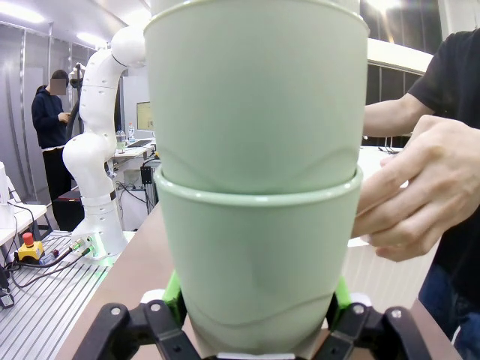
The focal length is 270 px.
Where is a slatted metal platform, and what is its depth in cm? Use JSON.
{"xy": [35, 326], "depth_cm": 47.2}
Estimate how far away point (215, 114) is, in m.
0.064
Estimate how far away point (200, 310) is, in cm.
9.4
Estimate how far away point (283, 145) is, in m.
0.065
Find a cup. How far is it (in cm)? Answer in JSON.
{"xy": [259, 259], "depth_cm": 7.5}
